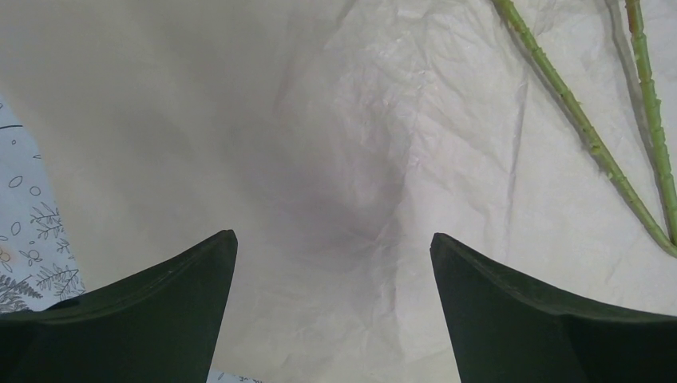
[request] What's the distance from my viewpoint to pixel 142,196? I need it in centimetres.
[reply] approximately 19.9 cm
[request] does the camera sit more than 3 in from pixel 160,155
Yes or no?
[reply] yes
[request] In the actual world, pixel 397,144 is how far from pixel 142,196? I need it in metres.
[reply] approximately 0.149 m
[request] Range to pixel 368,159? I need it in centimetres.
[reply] approximately 18.3 cm
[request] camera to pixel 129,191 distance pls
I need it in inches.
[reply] approximately 7.8 in
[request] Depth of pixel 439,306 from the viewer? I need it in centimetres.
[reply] approximately 21.8 cm
